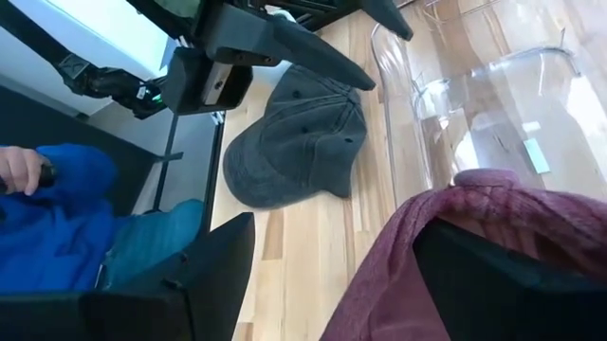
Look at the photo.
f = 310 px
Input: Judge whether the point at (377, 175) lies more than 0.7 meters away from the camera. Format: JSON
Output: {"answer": false}
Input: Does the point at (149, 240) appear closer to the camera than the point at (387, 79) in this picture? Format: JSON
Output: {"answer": false}
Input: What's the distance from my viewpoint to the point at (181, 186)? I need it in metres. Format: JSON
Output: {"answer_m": 2.030}
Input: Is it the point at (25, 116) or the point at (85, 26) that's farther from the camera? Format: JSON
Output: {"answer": "point at (85, 26)"}
